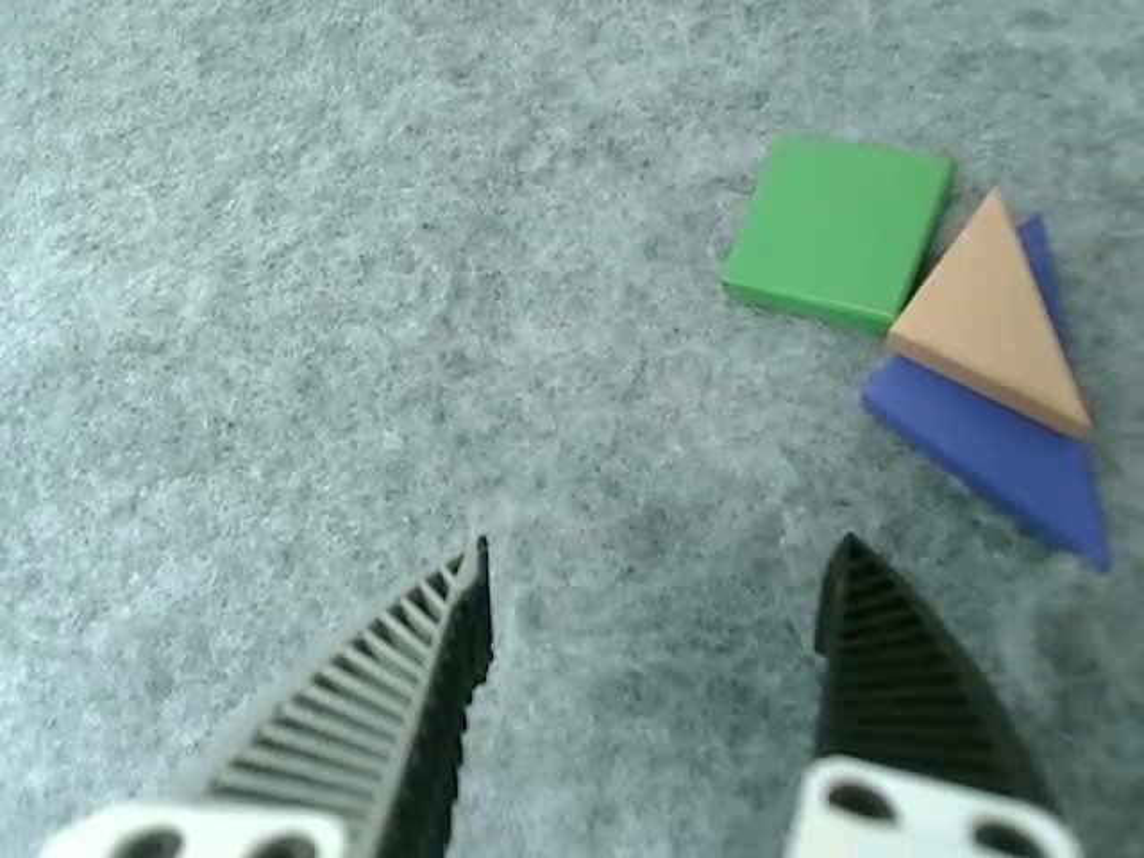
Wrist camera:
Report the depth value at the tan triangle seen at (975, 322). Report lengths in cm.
I'd say 14.2 centimeters.

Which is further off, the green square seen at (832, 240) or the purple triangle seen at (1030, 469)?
The green square, I'd say.

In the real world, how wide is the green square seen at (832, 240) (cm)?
3.5 centimeters

